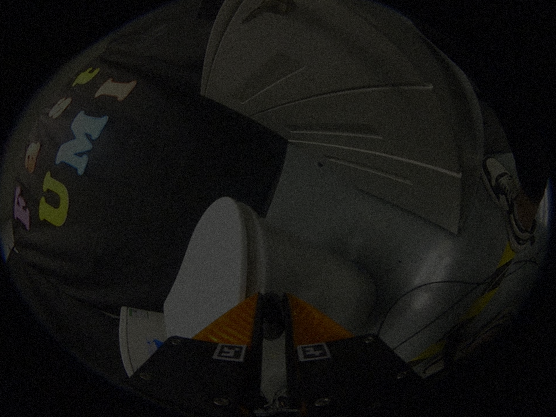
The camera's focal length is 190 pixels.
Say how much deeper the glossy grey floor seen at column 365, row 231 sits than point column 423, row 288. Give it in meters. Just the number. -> 0.212
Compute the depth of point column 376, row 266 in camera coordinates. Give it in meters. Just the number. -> 0.443
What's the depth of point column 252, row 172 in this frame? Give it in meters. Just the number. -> 1.036
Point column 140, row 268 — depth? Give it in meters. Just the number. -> 0.799
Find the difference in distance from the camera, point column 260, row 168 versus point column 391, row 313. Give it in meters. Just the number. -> 0.731
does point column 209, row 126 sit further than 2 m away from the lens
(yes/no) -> no
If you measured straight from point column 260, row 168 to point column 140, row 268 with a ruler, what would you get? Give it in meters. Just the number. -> 0.954
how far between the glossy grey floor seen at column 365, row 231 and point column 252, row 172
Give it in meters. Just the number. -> 0.726
